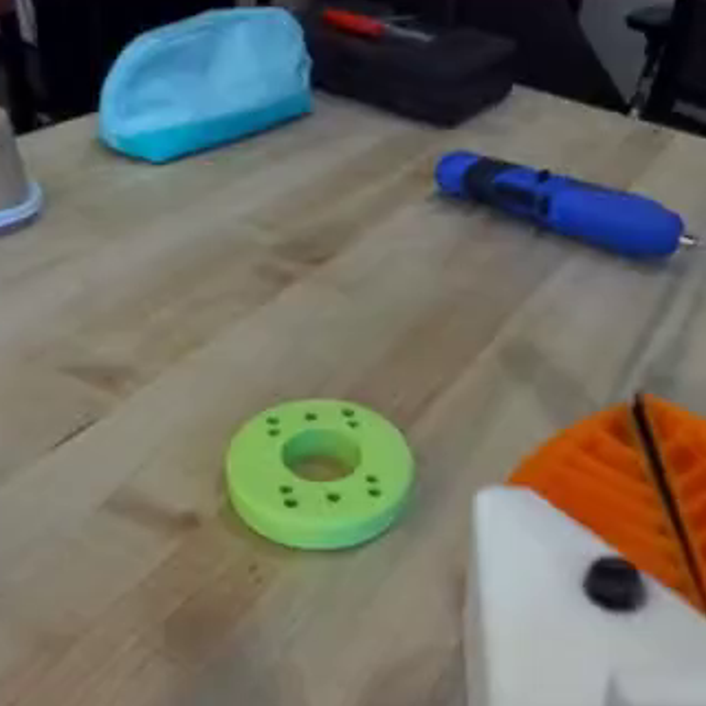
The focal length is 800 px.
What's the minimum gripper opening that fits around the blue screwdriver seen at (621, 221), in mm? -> 43 mm
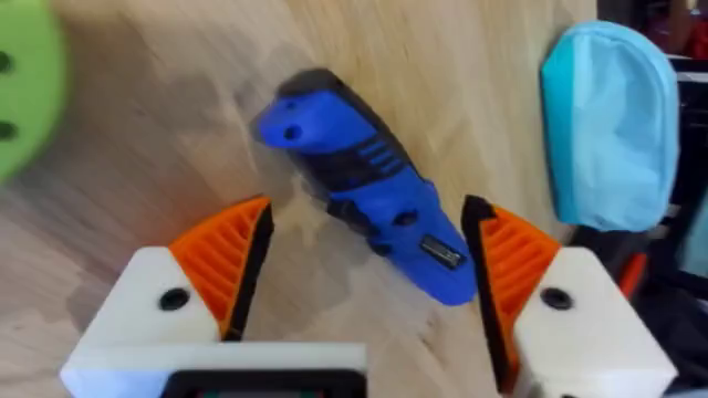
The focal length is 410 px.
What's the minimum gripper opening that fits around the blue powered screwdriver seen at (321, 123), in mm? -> 47 mm
